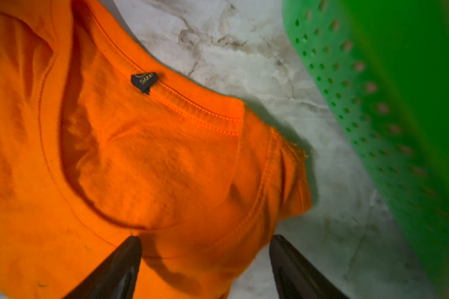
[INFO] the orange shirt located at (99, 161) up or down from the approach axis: up
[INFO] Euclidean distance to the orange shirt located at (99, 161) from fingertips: 88 millimeters
